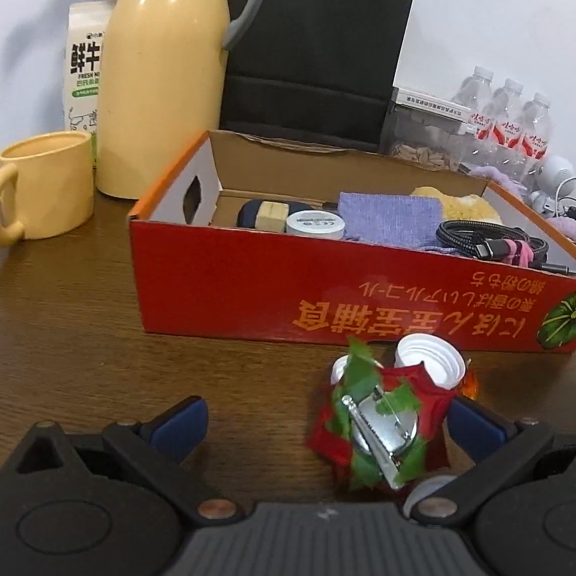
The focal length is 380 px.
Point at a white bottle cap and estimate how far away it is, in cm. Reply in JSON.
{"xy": [304, 223], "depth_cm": 24.8}
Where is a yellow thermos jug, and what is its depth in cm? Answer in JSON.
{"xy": [169, 34], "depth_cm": 25.1}
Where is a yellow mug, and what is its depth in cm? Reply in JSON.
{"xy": [41, 185], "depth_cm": 22.6}
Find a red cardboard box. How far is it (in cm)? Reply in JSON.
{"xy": [206, 278], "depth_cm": 17.8}
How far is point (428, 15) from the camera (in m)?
0.45
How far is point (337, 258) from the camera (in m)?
0.18
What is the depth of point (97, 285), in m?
0.22
